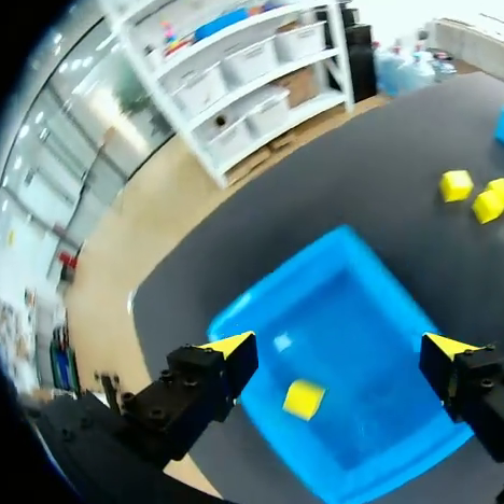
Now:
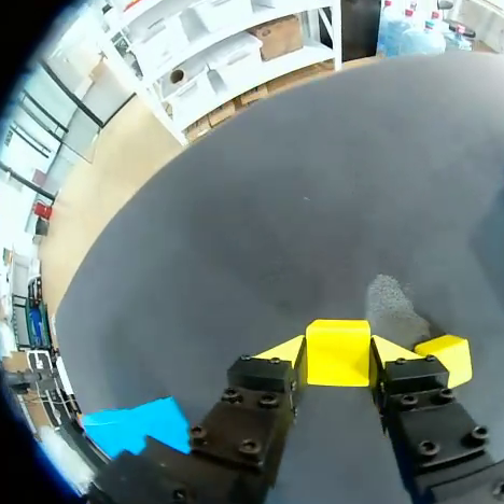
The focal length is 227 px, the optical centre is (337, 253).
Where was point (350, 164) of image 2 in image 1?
[425, 134]
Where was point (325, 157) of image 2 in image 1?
[413, 132]
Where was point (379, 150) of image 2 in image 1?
[434, 129]
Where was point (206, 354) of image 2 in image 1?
[382, 216]
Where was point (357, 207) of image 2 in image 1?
[435, 148]
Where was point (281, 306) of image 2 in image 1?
[420, 184]
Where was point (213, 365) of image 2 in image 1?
[389, 221]
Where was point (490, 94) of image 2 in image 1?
[474, 98]
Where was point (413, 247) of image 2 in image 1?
[464, 160]
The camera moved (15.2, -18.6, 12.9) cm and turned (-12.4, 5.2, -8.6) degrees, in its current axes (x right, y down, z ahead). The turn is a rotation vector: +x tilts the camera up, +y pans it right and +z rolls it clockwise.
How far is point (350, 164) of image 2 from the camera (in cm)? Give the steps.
Match in image 1: (425, 134)
Lens distortion: too large to triangulate
Depth ~ 18.1 cm
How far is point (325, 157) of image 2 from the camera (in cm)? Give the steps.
Match in image 1: (413, 132)
Lens distortion: too large to triangulate
Depth ~ 18.3 cm
